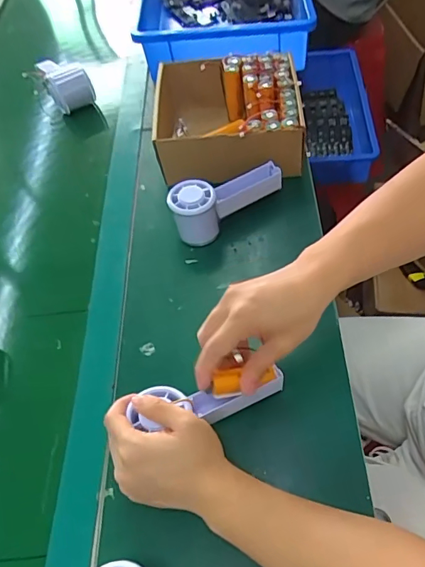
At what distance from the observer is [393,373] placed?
23.25 inches

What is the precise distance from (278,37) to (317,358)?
1.856 ft

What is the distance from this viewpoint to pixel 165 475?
33.1 cm

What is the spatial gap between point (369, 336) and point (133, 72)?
65.0 cm

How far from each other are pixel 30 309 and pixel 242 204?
1.425 m

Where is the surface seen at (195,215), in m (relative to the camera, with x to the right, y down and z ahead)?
(-0.015, -0.070, 0.545)

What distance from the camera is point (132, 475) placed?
0.332 metres

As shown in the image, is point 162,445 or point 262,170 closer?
point 162,445

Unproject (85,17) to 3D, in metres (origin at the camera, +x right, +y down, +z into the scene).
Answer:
(-0.559, -1.174, 2.400)

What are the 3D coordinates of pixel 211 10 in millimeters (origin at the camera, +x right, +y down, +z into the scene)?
(12, -535, 1029)

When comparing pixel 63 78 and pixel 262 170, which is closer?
pixel 262 170

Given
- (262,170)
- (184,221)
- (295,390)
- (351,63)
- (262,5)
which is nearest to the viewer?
(295,390)

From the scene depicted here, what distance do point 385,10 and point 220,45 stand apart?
1037mm

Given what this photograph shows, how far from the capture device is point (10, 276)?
1.712 metres

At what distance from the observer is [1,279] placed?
1.712 m

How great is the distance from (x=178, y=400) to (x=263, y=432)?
12.2 centimetres

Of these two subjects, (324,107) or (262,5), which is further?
(324,107)

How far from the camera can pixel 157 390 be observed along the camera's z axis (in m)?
0.391

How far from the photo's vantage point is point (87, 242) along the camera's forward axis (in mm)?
1799

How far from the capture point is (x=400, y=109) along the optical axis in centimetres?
166.8

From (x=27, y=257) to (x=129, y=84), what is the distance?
103.5 centimetres

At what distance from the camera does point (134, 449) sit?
331mm

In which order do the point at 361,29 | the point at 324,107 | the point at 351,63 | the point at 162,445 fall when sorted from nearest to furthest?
1. the point at 162,445
2. the point at 324,107
3. the point at 351,63
4. the point at 361,29
